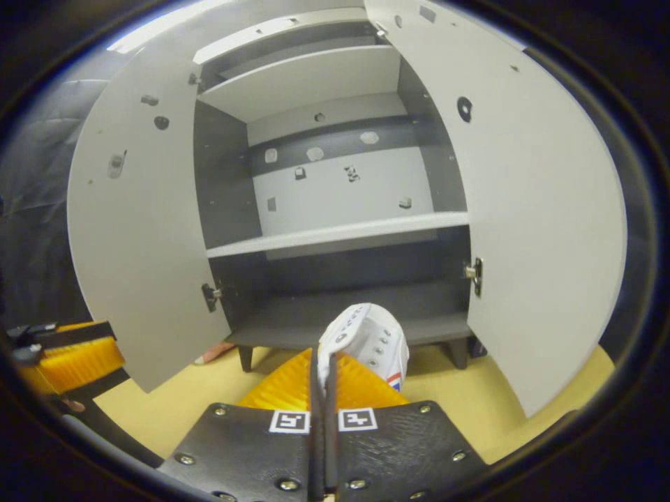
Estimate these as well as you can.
I want to know how far the surface at column 164, row 300 is from the camera.
1: 25.0 cm 2: 14.4 cm
1
I want to know how far the surface at column 338, row 414 is from the camera.
1: 0.6 cm 2: 6.3 cm 3: 1.3 cm 4: 2.9 cm
2
I want to know how far the surface at column 268, row 312 is from the camera.
1: 33.7 cm 2: 48.0 cm 3: 23.6 cm
2
